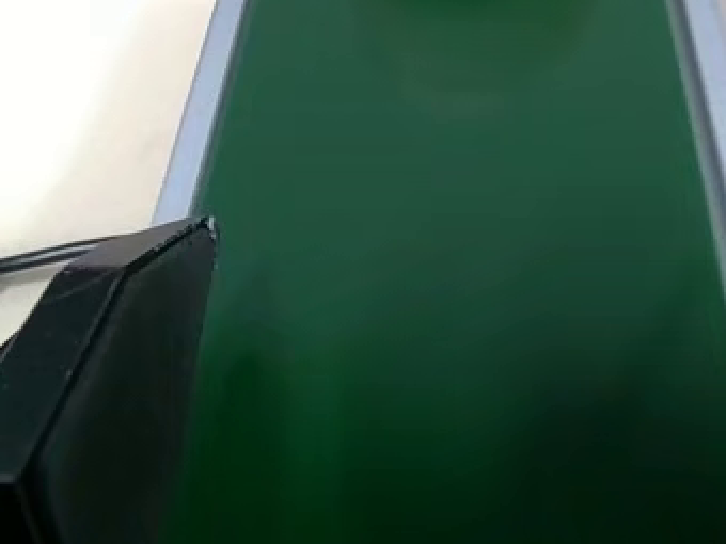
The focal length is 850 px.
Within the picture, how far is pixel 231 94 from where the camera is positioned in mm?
147

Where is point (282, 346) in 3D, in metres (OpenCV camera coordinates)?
(-0.011, 0.010, 0.118)

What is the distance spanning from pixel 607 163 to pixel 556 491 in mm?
53

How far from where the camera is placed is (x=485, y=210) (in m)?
0.129

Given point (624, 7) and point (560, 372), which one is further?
point (624, 7)

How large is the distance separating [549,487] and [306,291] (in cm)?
4.4

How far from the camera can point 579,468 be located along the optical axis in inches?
4.14

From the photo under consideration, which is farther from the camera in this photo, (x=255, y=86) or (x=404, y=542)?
(x=255, y=86)

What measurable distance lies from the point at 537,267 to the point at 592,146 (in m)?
0.024

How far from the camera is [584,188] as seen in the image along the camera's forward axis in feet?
0.419

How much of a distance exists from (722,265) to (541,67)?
0.157 ft

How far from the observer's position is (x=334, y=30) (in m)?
0.153

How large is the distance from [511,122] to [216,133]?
4.9 cm

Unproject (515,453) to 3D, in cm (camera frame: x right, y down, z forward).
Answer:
(1.9, 2.3, 10.7)

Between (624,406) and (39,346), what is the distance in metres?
0.071

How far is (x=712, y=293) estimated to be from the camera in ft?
0.376

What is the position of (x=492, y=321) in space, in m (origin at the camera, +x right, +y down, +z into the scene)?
(0.018, 0.007, 0.118)

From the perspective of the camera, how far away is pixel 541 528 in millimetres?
102

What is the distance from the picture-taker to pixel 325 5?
15.8 cm

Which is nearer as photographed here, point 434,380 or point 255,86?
point 434,380

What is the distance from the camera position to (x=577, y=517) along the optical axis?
4.03 inches
